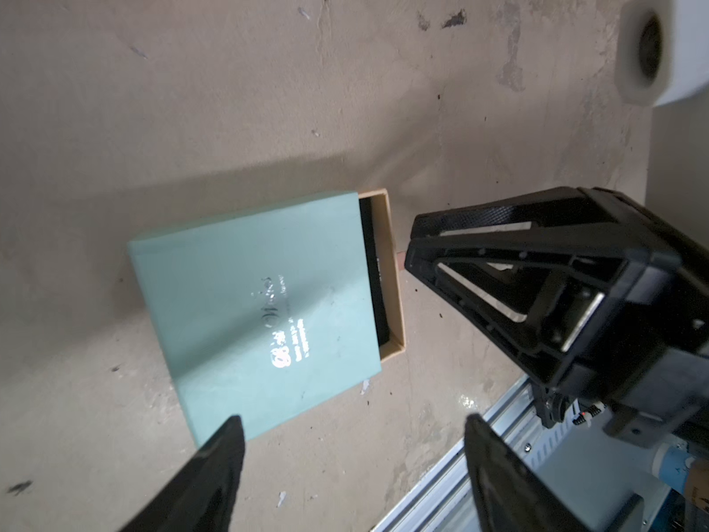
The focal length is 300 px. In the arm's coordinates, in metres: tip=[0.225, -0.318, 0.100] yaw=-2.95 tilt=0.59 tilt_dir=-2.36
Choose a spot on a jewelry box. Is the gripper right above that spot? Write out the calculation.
Jewelry box: at (257, 313)
Where the gripper would land: (307, 362)
Offset right in the picture ≈ -0.020 m
Offset up in the picture ≈ 0.024 m
Picture right, in the arm's axes = (cos(yaw), sin(yaw)) = (cos(-2.95), sin(-2.95)) = (-0.982, -0.190)
Picture up, in the arm's axes = (-sin(yaw), cos(yaw)) = (0.190, -0.982)
Move = offset right · picture right + offset up · picture up = -0.020 · (-0.982, -0.190) + 0.024 · (0.190, -0.982) = (0.024, -0.020) m
Target = tip + move = (0.225, -0.318) + (0.024, -0.020) = (0.249, -0.338) m
Distance to move = √(0.024² + (-0.020)²) = 0.031 m
Lined up (within 0.02 m)? 0.031 ≥ 0.02, so no
